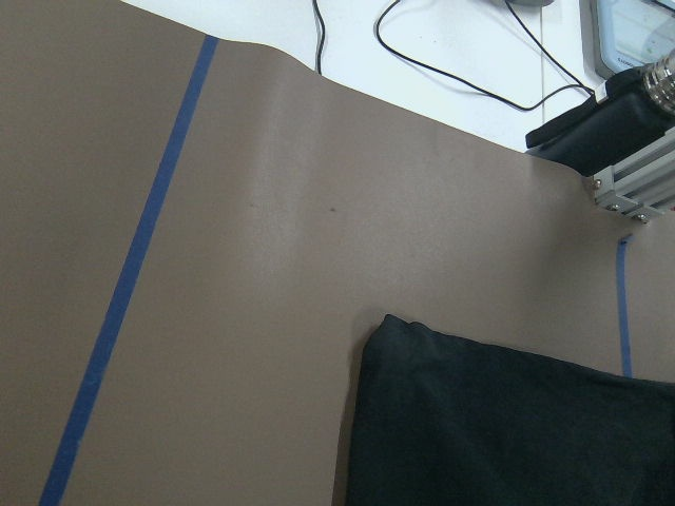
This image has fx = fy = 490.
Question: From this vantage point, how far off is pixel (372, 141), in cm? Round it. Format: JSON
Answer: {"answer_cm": 40}

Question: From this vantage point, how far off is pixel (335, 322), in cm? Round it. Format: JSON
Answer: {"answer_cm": 34}

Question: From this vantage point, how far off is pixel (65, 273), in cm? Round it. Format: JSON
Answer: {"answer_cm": 29}

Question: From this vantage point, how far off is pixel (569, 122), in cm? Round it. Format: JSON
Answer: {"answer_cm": 47}

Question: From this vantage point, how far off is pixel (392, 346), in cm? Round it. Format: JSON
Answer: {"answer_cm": 33}

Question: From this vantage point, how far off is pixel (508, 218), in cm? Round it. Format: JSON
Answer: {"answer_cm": 42}

